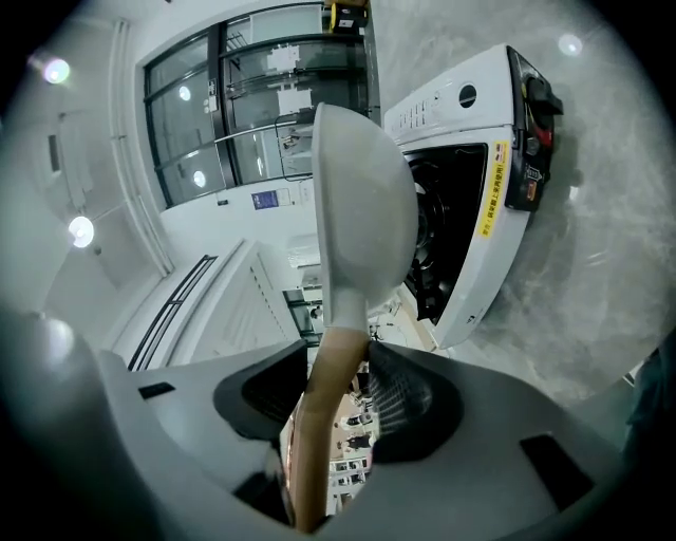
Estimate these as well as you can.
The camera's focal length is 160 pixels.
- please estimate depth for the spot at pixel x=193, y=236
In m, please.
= 2.551
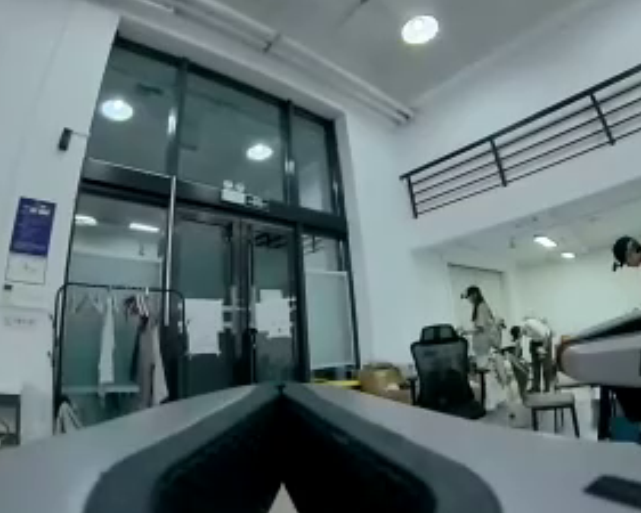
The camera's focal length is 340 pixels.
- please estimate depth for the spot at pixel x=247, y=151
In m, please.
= 3.908
